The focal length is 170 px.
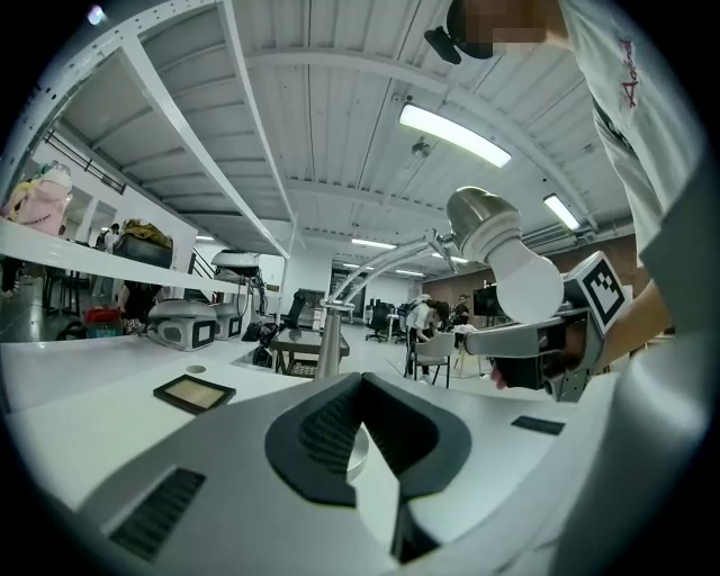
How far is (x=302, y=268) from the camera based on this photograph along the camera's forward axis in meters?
5.08

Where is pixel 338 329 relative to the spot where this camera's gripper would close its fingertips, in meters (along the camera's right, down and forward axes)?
(-0.034, 0.007, 0.114)

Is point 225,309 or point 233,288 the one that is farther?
point 225,309

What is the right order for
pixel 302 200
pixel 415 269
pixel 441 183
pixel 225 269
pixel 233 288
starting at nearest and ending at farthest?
pixel 233 288 < pixel 225 269 < pixel 441 183 < pixel 302 200 < pixel 415 269

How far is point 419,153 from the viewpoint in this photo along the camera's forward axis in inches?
52.28

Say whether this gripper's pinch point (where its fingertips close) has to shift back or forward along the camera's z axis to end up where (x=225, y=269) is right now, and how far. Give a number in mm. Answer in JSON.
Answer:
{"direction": "forward", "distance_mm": 756}

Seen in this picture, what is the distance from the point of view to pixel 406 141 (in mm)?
1567

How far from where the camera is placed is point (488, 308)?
358.3cm

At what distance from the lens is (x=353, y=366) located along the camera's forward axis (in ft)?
8.33

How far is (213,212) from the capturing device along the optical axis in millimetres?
783

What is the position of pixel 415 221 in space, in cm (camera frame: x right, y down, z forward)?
(124.3, -135.4, 336.7)

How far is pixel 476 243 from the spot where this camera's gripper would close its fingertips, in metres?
0.12

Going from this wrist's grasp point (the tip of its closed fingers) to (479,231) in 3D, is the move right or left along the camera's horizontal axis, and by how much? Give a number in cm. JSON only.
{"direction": "right", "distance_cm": 8.1}

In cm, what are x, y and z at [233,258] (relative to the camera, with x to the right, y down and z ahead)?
(-75.7, -16.3, 90.0)

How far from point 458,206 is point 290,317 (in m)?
3.08

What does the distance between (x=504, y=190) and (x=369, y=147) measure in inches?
83.36

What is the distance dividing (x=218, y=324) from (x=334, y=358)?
1135 mm

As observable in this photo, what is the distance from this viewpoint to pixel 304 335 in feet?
5.10

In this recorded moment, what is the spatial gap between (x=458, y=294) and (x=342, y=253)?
3.86 metres

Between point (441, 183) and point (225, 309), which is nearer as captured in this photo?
point (225, 309)

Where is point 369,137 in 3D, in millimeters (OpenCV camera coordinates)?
(145, -1701, 1596)

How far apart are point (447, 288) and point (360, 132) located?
503.3 cm

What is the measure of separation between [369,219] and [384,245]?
749 millimetres

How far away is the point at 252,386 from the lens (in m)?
0.36

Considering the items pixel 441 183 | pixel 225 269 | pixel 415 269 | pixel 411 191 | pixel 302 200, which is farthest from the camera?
pixel 415 269

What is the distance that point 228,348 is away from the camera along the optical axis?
0.88 m

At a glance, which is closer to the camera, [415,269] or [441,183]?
[441,183]
